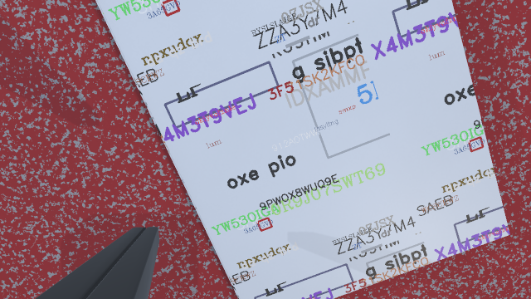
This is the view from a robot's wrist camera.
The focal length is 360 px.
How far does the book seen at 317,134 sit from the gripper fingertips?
~7.3 centimeters

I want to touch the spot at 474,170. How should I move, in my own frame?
Right 12.6 centimeters, up 1.0 centimeters, forward 3.4 centimeters

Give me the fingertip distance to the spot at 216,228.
~3.9 centimeters

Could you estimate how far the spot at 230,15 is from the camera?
~13.4 centimeters

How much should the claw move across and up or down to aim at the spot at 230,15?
Right 2.6 centimeters, up 7.1 centimeters

